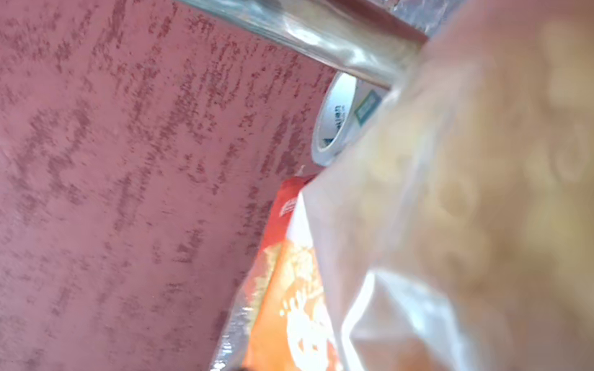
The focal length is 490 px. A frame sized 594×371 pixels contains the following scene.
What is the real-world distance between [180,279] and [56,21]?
0.309 meters

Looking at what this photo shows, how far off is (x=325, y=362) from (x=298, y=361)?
12 mm

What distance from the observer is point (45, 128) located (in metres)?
0.570

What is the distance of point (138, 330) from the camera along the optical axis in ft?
2.055

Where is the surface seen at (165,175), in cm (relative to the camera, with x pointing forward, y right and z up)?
(60.6, -15.2, 1.5)

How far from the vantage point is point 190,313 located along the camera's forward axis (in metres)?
0.637

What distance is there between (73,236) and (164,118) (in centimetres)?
15.7

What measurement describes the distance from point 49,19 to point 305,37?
0.472 meters

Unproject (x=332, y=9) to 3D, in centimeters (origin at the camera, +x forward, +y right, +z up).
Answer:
(18.2, 1.4, 6.4)

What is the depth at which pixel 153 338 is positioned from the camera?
2.072 ft

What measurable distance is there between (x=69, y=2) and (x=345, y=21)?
0.477 meters

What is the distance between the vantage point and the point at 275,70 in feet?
2.022

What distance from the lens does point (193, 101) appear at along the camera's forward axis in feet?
1.969

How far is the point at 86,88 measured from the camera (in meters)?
0.573

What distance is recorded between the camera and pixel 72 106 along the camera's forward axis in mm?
572

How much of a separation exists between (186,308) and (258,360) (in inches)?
20.50

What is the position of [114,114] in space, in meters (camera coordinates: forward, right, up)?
(0.583, -0.205, 0.079)

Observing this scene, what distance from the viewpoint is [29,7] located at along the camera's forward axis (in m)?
0.548
